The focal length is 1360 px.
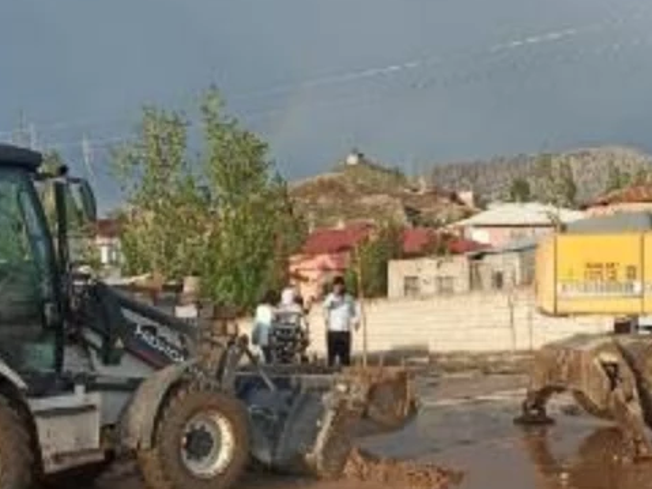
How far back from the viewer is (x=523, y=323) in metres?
28.4

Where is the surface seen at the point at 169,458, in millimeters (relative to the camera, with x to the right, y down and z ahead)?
(-1130, 1550, 9923)

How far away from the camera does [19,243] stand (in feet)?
31.9

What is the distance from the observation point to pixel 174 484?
9.96 meters

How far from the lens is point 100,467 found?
11189 mm

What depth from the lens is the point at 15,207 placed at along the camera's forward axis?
9.76 m

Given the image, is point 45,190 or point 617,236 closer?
point 45,190

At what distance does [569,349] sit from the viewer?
13833 mm

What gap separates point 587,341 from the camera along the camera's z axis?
543 inches

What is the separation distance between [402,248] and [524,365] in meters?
25.9

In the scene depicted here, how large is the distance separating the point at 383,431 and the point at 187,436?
9.36 feet

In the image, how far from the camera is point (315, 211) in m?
76.9

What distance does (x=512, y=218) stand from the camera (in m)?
60.7

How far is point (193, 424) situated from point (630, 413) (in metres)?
4.67

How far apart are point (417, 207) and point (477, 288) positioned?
1606 inches

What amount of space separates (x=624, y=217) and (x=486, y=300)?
13.1 metres

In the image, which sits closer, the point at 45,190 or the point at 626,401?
the point at 45,190

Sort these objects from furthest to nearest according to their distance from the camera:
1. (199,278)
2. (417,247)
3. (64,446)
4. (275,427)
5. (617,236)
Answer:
(417,247) > (199,278) > (617,236) > (275,427) > (64,446)

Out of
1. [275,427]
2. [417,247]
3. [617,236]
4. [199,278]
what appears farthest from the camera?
[417,247]

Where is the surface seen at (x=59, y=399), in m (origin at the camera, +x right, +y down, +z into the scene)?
(-1.86, 1.09, 9.67)

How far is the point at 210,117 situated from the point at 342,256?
15.7 meters

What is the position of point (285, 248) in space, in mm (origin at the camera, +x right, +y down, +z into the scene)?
(-1151, 129, 39327)
